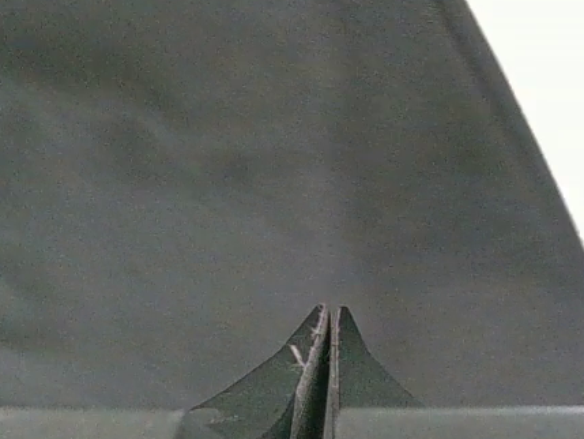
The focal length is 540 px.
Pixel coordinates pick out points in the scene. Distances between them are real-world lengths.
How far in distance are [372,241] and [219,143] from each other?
0.196 feet

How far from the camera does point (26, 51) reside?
16.4 centimetres

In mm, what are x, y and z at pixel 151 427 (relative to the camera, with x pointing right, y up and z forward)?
(-9, -13, 34)

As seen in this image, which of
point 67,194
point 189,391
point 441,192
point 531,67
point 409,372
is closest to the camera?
point 531,67

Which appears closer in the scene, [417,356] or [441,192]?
[441,192]

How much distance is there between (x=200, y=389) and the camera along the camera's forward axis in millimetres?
248

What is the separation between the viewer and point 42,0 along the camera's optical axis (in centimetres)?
15.4

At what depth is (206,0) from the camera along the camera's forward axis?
0.145 meters

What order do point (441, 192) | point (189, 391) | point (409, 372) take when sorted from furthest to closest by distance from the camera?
point (189, 391)
point (409, 372)
point (441, 192)

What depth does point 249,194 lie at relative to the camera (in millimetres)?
180

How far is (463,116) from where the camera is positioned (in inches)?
5.86

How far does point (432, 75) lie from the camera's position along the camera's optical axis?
0.473 feet

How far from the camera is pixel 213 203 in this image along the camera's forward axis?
0.185 m

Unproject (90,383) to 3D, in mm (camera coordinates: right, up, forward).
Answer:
(-92, -76, 253)

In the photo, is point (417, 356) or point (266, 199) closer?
point (266, 199)

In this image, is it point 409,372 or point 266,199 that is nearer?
point 266,199

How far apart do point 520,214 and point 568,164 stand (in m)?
0.022

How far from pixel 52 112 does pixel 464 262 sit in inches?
5.58

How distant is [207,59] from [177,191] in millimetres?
49

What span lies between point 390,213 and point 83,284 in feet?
0.419

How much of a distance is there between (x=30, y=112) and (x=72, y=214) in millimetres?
39

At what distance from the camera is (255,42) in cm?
14.9

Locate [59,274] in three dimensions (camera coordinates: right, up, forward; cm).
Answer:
(-9.2, -2.2, 22.1)
